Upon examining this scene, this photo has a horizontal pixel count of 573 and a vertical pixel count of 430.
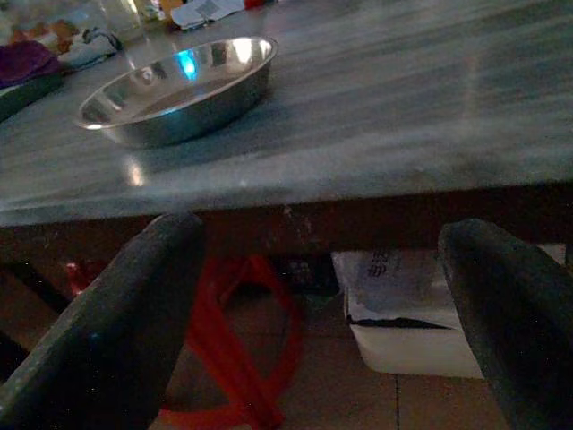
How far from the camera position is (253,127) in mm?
243

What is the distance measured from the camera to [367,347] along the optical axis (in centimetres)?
74.2

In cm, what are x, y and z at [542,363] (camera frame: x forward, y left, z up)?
(6.3, -4.4, -2.7)

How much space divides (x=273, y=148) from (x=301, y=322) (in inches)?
31.69

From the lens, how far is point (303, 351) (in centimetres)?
90.5

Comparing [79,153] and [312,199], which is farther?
[79,153]

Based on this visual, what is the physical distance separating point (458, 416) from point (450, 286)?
0.79m

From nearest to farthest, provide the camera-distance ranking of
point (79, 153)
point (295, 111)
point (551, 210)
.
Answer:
point (551, 210) → point (295, 111) → point (79, 153)

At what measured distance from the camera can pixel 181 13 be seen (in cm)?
63.1

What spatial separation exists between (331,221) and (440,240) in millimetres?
86

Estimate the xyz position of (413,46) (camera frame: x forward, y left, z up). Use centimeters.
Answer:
(28.0, -9.7, 12.6)

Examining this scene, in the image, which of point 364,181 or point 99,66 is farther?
point 99,66

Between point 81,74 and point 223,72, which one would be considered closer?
point 223,72

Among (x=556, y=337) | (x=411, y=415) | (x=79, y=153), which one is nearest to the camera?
(x=556, y=337)

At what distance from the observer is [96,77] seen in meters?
0.53

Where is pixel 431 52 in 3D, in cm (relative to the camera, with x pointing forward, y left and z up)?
(26.1, -10.4, 11.2)

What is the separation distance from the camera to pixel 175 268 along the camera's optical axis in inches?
3.13

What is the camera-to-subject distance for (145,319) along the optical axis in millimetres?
67

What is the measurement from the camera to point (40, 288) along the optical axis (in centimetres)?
93.5

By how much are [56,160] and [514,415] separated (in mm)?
334

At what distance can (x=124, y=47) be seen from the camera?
66.6cm

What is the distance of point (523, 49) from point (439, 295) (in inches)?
18.61

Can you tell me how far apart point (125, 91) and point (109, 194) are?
12.5cm
